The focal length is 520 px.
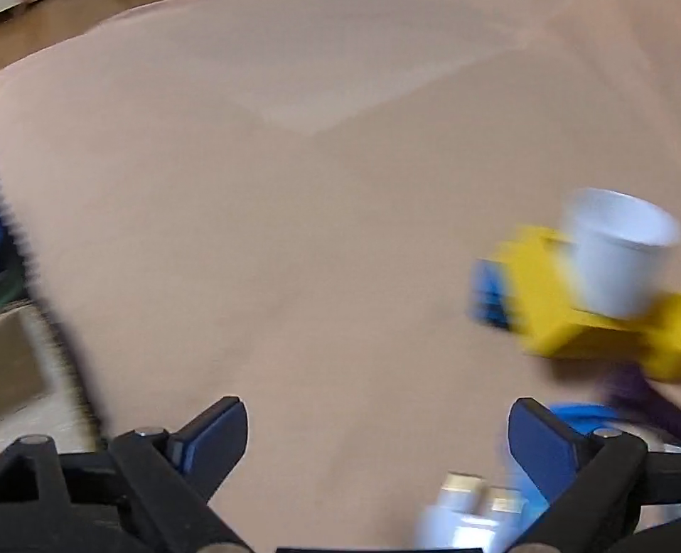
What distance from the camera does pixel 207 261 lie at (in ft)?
1.061

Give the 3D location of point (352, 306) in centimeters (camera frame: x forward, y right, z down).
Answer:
(28.9, 0.7, 1.6)

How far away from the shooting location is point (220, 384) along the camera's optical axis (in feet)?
0.889

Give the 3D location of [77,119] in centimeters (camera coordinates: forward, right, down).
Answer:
(47.7, -27.0, -15.8)

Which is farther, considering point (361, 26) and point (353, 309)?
point (361, 26)

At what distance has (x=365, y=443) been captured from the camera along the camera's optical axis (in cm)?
24.0

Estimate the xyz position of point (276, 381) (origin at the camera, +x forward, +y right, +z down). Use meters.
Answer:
(0.267, -0.033, 0.053)

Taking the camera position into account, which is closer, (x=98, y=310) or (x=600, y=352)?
(x=600, y=352)

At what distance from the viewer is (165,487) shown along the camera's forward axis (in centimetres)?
7.1

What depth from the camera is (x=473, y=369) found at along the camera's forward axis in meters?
0.256

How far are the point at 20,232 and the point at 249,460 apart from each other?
295 mm

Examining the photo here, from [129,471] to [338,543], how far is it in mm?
164

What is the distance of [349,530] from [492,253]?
17.6cm

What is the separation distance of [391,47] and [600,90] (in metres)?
0.220

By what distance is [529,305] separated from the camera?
0.222m

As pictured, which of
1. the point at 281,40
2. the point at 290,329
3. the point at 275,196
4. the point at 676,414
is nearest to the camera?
the point at 676,414

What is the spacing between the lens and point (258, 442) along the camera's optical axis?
0.248 metres

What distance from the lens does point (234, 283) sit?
31.0 cm

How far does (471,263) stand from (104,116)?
383 mm

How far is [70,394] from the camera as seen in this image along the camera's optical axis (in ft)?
1.025

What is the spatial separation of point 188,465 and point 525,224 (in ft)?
0.905

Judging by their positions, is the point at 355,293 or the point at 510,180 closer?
the point at 355,293

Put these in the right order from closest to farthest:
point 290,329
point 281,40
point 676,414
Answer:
point 676,414 → point 290,329 → point 281,40
